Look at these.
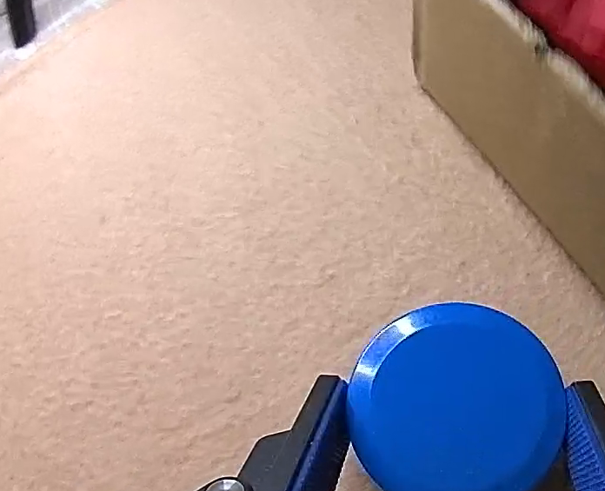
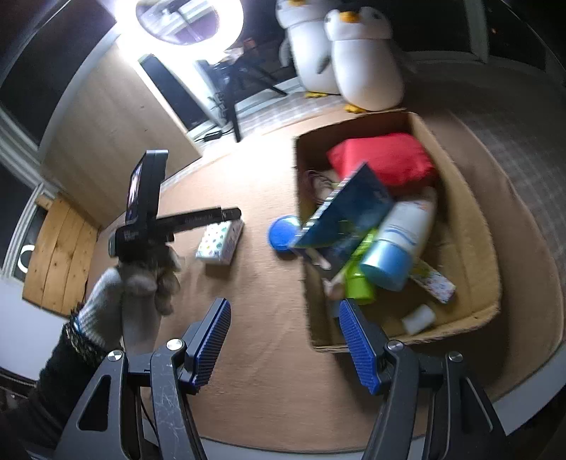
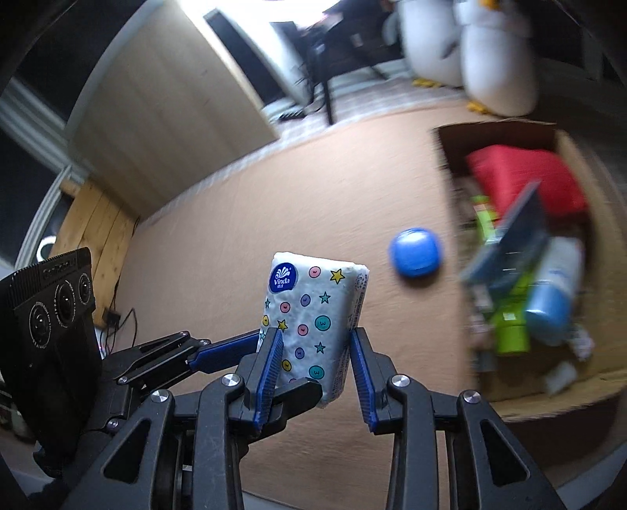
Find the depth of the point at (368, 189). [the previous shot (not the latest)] 19.6 cm from the camera.
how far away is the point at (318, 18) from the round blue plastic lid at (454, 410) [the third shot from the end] I get 17.6 cm.
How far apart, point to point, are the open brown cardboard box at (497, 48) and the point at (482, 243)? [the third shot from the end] Looks like 6.1 cm.
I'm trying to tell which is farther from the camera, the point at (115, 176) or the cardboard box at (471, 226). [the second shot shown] My answer is the point at (115, 176).
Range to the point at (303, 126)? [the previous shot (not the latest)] The depth is 37.8 cm.
